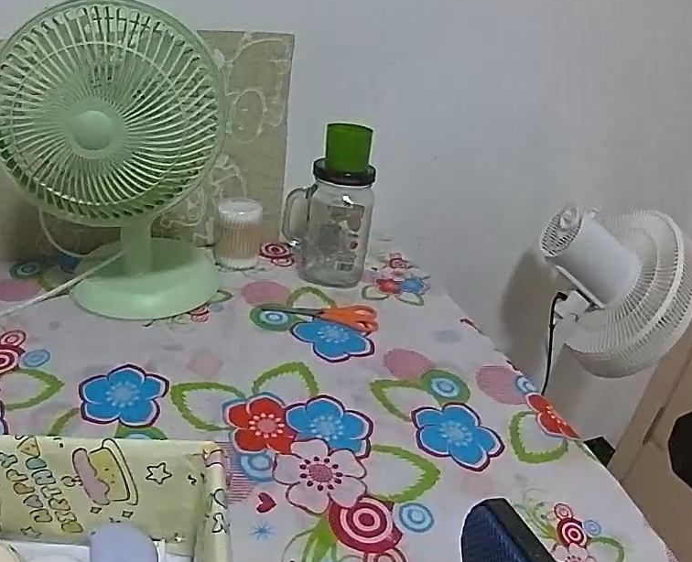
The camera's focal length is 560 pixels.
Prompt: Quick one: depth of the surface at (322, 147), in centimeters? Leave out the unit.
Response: 74.7

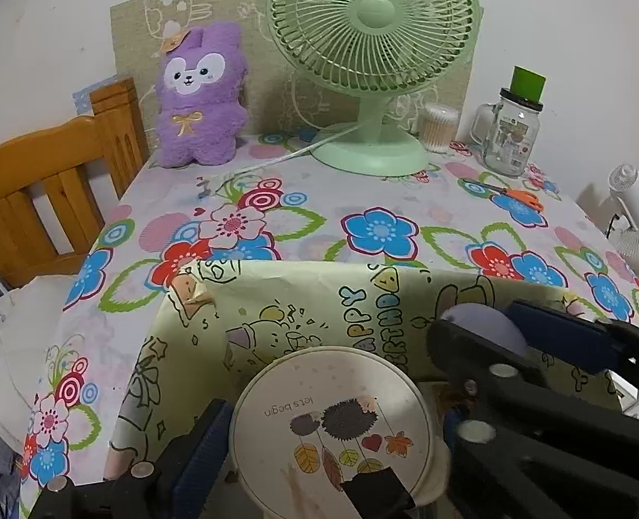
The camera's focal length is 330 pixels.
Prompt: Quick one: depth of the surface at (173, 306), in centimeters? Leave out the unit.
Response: 12.0

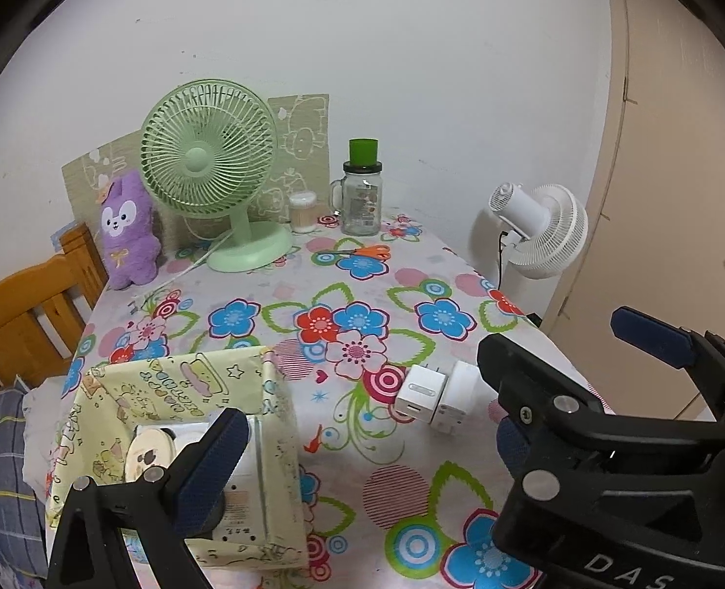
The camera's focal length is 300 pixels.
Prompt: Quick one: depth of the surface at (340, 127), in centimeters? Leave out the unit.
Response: 57.8

